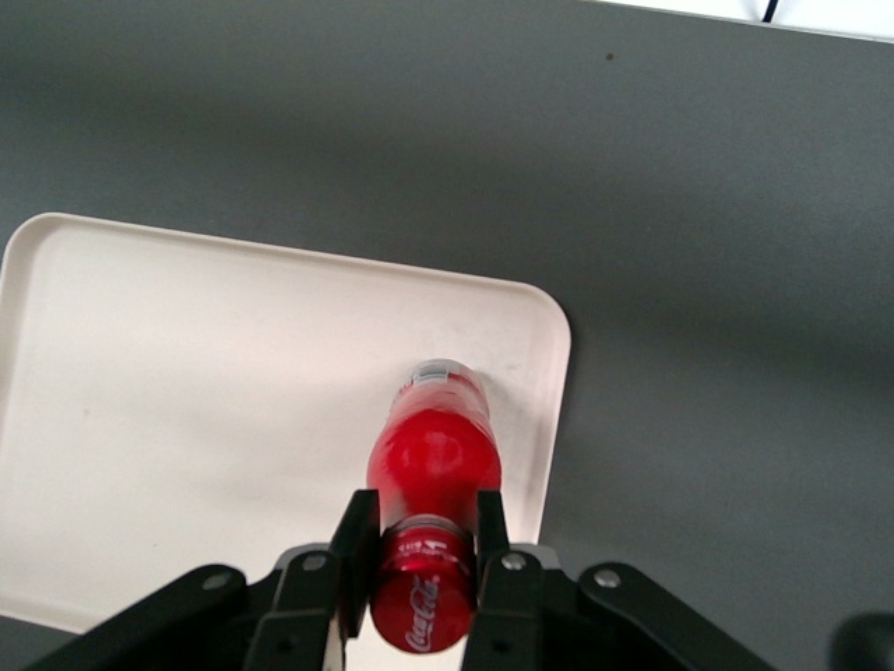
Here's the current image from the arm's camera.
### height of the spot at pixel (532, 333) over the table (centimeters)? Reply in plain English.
It's 0.0 centimeters up.

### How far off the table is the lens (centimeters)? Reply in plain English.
It's 33.2 centimeters up.

